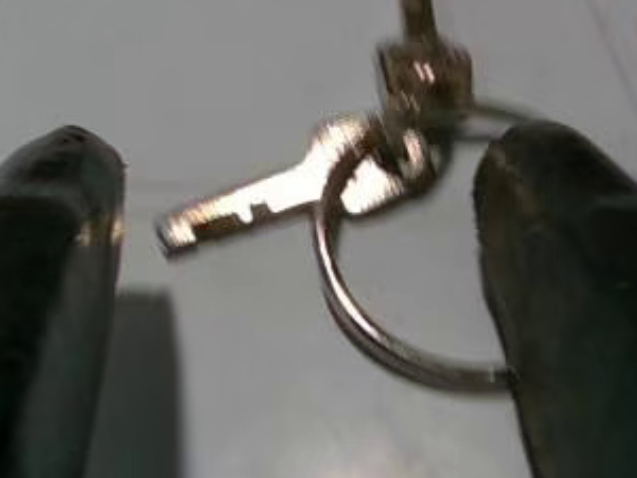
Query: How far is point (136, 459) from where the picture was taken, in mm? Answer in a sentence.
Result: The z-distance from the camera to point (136, 459) is 103 mm.
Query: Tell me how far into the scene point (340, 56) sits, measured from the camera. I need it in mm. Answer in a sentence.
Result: The estimated depth of point (340, 56) from the camera is 140 mm.
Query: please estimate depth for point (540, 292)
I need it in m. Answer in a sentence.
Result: Point (540, 292) sits 0.092 m from the camera.
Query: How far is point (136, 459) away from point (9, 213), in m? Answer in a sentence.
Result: The estimated distance from point (9, 213) to point (136, 459) is 0.039 m.
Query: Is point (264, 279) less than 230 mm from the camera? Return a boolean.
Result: true
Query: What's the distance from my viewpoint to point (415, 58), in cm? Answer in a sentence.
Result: Seen from the camera, point (415, 58) lies at a depth of 13.4 cm.
